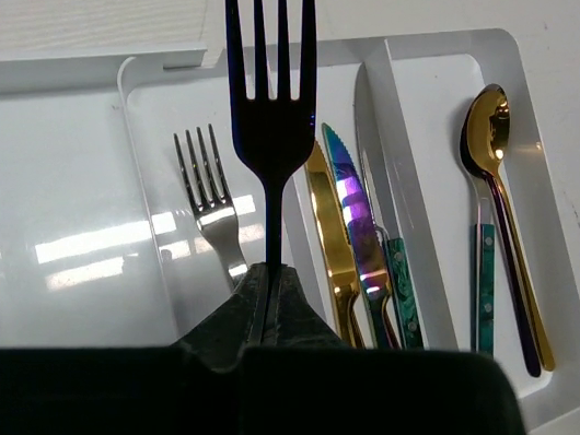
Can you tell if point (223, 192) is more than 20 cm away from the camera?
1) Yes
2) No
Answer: 1
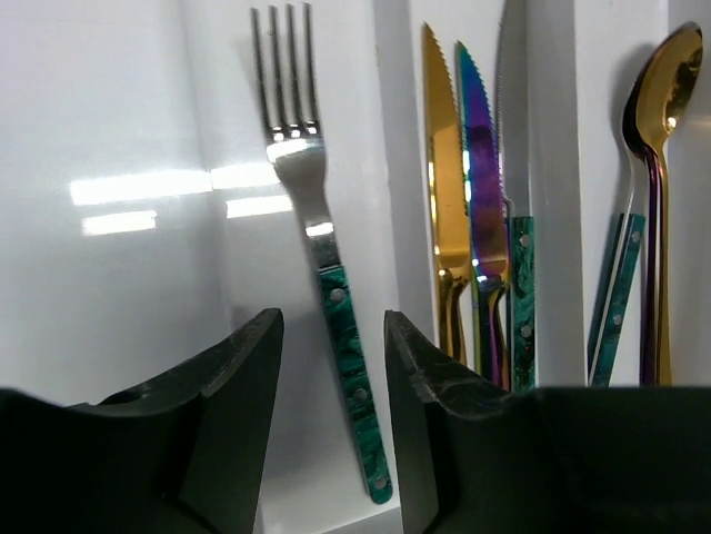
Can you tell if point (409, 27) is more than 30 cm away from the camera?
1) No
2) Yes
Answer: 1
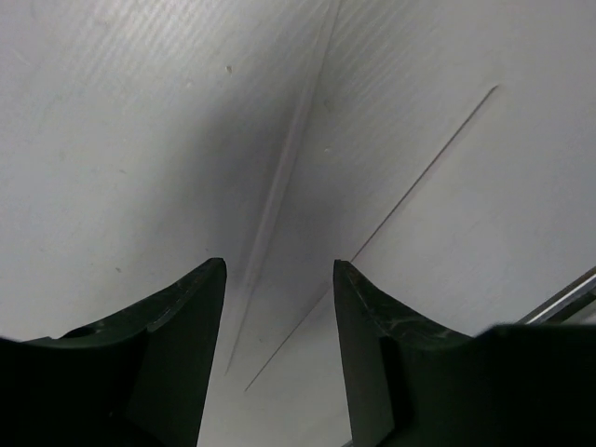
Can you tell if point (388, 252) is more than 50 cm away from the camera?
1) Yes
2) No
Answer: 2
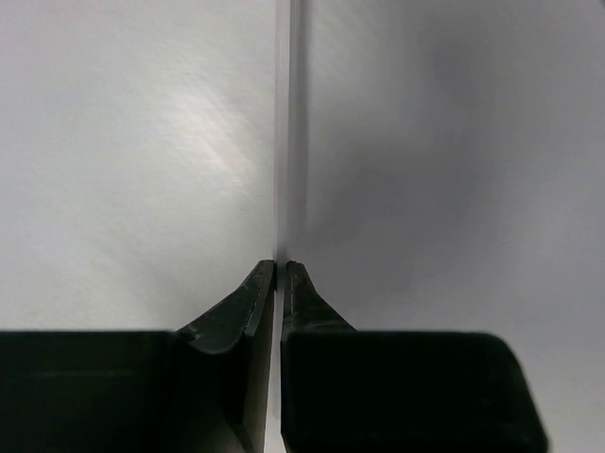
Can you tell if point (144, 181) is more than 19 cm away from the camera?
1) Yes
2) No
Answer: 2
